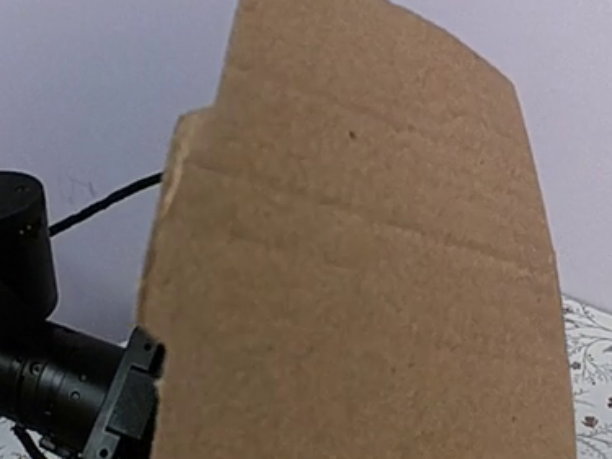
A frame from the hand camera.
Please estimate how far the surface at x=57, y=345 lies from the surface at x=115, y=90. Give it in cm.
51.5 cm
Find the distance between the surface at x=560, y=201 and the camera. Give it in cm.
65.3 cm
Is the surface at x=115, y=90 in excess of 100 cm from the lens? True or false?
False
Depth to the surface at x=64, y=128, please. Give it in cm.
64.8 cm
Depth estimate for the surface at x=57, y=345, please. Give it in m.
0.235 m
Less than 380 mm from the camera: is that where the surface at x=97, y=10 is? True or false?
False
